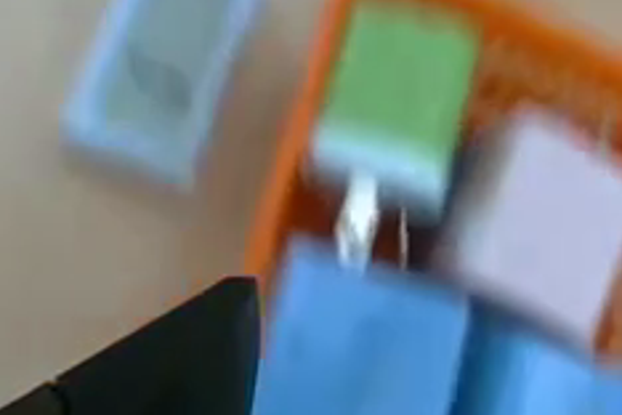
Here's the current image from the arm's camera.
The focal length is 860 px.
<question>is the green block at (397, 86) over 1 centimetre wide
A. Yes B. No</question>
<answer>A. Yes</answer>
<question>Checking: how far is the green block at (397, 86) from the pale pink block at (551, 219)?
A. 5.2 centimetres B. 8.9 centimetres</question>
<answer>A. 5.2 centimetres</answer>
